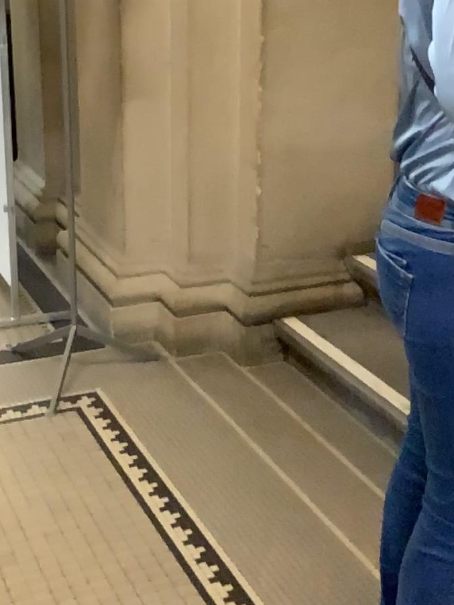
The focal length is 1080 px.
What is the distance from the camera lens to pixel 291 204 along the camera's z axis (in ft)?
11.8

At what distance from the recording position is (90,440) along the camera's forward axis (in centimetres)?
315

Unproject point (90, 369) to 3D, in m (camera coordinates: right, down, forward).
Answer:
(-0.46, 0.22, 3.61)

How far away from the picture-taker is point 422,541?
73.4 inches

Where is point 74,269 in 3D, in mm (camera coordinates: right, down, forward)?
(-597, -130, 4218)

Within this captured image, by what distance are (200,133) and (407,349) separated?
205cm

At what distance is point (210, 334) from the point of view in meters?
3.79

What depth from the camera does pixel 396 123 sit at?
5.66 feet

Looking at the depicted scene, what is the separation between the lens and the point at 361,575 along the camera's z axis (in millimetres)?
2552

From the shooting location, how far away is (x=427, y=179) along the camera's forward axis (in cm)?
162

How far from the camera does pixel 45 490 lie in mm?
2878

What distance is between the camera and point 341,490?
2911 millimetres

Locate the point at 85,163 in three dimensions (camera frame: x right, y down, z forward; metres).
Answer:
(-0.55, -0.54, 4.12)
